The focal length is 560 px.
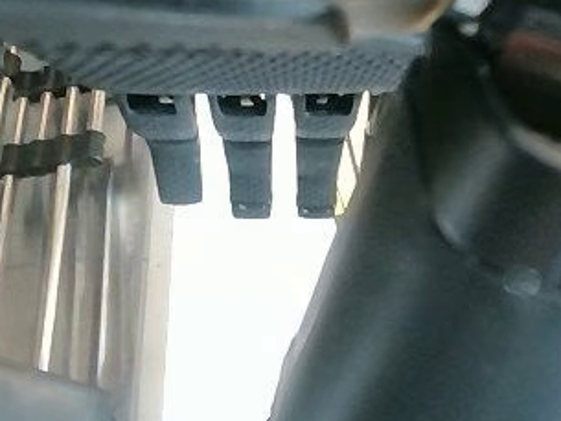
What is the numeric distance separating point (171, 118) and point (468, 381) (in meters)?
0.089

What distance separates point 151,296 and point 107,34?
0.249 metres

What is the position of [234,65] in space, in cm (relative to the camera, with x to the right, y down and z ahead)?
(-0.6, -1.9, 7.6)

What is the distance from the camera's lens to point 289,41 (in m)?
0.064

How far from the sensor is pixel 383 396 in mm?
62

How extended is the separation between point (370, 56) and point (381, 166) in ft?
0.061

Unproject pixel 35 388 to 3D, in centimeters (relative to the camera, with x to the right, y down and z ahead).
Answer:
(-8.8, 6.4, 20.2)

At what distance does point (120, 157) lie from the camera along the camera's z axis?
341mm

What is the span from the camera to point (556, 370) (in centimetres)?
5.7

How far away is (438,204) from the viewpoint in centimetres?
5.6

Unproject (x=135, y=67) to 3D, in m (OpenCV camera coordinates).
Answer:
(-0.020, -0.019, 0.079)

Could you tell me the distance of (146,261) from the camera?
1.021ft

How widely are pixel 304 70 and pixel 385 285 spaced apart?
0.108 ft

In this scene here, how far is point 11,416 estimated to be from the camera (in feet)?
0.608

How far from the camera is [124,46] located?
0.239ft

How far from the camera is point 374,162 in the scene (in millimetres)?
61
